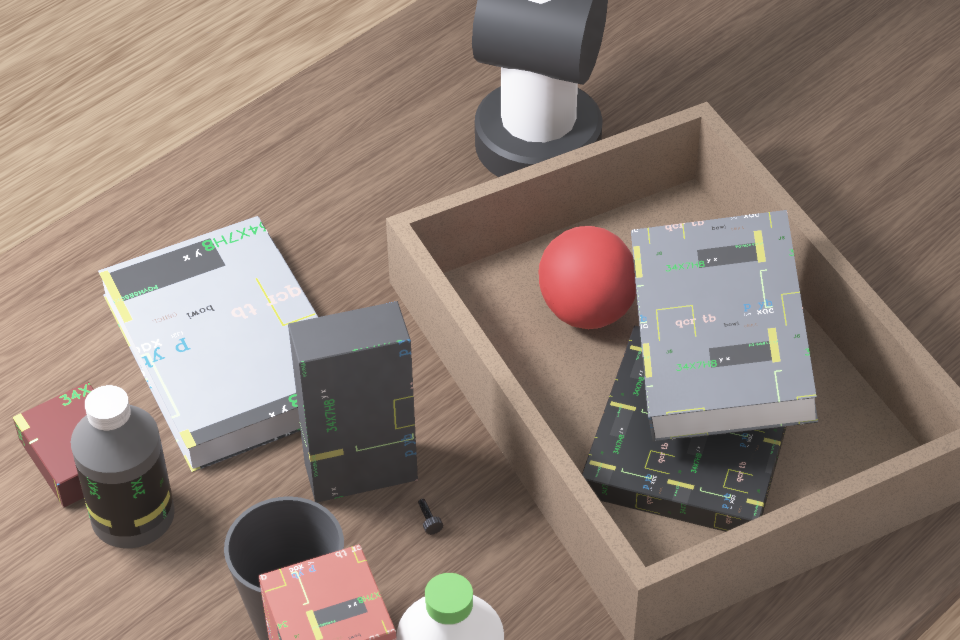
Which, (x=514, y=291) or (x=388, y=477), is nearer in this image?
(x=388, y=477)

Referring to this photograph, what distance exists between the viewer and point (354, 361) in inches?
53.81

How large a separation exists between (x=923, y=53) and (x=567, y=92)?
1.226ft

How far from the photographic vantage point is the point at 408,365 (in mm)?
1385

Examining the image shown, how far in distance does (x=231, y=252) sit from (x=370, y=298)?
12.0cm

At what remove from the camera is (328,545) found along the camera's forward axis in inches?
53.87

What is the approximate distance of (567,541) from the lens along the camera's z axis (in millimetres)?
1434

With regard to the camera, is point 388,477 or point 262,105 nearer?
point 388,477

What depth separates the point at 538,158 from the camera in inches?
65.81

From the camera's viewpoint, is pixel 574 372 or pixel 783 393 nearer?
pixel 783 393

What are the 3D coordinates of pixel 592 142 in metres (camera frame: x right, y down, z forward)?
(0.097, -0.153, 1.688)

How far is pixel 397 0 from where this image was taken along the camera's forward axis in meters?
3.028

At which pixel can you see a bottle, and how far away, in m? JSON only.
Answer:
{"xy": [122, 470], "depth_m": 1.380}

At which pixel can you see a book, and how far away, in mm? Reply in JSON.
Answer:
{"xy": [722, 327], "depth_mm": 1463}

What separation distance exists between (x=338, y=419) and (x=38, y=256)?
0.380m

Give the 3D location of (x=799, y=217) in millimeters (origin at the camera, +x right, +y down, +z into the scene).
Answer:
(255, -82, 1565)

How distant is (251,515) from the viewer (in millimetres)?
1355

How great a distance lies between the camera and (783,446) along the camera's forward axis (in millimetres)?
1502

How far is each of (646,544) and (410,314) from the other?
0.293m
